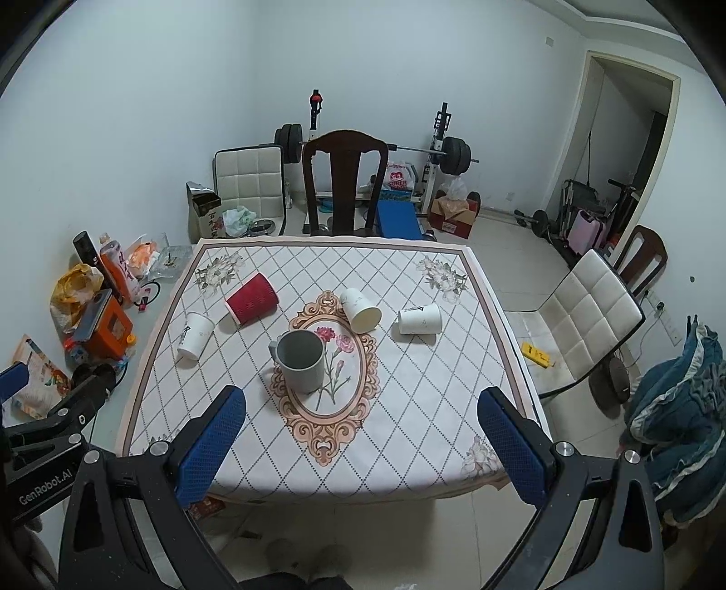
Turning the picture a quarter turn counterclockwise, is the red ripple paper cup at [255, 297] then below or above the white cup at [364, 316]? below
For the red ripple paper cup at [255, 297] to have a larger x coordinate than the white cup at [364, 316], which way must the x-axis increase across the image: left or right? left
